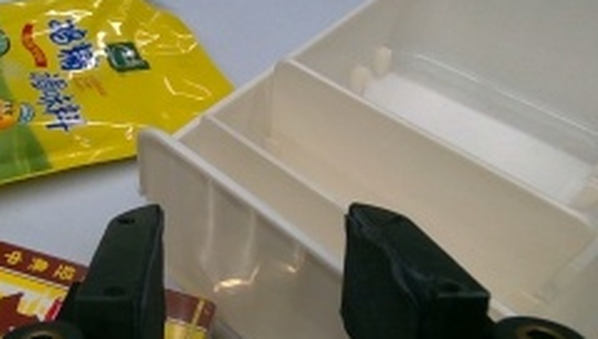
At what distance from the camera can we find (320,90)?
0.733ft

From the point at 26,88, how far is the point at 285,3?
7.35 inches

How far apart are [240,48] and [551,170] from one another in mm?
183

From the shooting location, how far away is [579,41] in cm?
29.5

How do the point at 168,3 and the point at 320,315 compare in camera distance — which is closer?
the point at 320,315

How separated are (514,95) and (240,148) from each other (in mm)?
191

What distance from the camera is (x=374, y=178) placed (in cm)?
23.2

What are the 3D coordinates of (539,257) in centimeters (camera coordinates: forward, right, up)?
(20.2, 8.2, -3.1)

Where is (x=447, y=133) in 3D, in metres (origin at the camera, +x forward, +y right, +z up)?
(0.306, 0.077, 0.019)

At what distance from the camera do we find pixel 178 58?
1.010ft

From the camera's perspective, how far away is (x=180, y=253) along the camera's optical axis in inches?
7.31

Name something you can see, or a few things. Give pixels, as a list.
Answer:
- cream tray (479,145)

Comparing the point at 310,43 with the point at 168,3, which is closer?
the point at 310,43

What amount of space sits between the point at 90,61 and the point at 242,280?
19.1 cm

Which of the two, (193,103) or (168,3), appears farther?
(168,3)

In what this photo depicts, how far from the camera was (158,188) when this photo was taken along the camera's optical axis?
16.5cm

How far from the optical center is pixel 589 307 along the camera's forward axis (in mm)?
157

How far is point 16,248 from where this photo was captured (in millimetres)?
191
